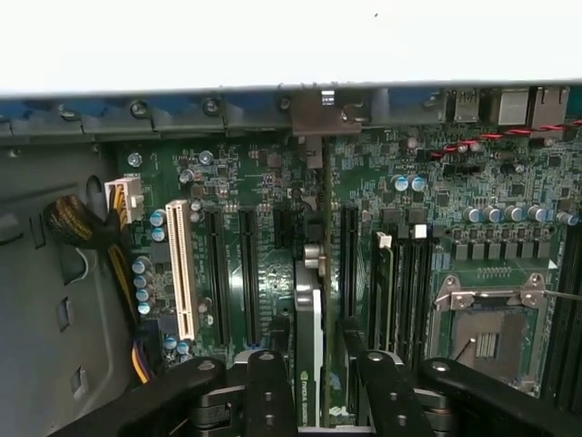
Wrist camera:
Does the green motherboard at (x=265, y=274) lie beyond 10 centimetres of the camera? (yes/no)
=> Yes.
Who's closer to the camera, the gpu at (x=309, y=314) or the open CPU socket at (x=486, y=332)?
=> The gpu.
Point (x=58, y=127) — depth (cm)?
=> 9.9 centimetres.
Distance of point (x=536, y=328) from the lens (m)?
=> 0.238 metres.
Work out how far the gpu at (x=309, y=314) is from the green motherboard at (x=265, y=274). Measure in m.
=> 0.069 metres.
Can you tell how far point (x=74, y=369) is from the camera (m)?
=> 0.174 metres.
